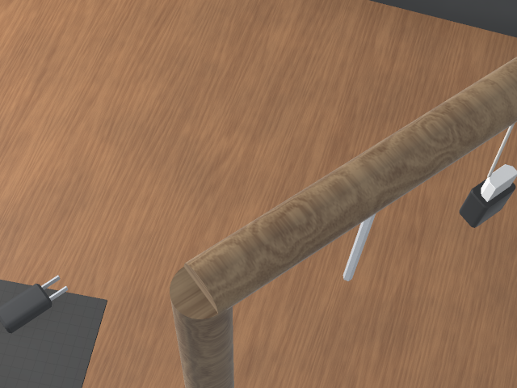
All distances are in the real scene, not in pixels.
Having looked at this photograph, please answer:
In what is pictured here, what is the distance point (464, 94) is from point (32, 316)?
514 mm

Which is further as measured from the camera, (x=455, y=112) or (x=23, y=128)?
(x=23, y=128)

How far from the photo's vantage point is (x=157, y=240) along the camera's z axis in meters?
0.857

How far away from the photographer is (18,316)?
0.799m

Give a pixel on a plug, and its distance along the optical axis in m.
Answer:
[489,196], 0.493 m

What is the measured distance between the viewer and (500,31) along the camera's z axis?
0.975 meters

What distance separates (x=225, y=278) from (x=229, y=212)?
0.518 metres

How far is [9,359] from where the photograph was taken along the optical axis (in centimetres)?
79.8

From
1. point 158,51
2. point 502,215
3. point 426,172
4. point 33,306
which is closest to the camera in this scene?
point 426,172

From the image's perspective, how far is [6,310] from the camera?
0.801m

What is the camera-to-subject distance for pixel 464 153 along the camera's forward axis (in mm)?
395

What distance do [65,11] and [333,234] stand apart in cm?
68.2

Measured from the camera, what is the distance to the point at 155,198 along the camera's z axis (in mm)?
878

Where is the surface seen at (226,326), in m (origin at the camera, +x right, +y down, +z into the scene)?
(-0.013, 0.052, 0.377)

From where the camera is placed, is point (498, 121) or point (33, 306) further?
point (33, 306)

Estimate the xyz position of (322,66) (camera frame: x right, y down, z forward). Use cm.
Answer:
(6.4, -12.7, 95.3)

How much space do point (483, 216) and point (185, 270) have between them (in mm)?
203

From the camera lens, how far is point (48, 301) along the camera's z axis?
0.808 m
